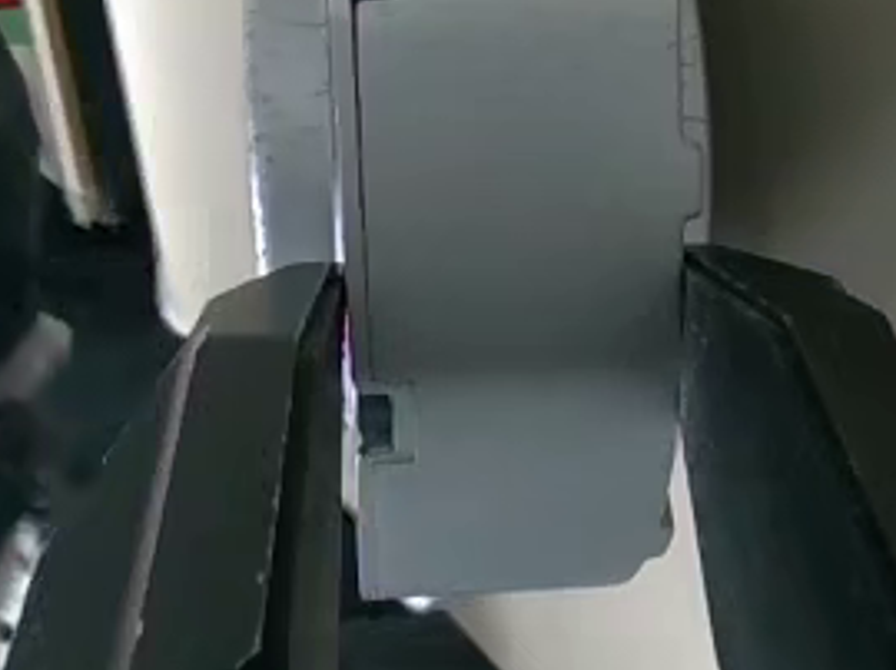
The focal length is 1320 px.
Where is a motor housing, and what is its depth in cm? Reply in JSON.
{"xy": [516, 124], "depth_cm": 9.1}
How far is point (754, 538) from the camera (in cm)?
8.0
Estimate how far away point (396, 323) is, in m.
0.096
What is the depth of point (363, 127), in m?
0.092
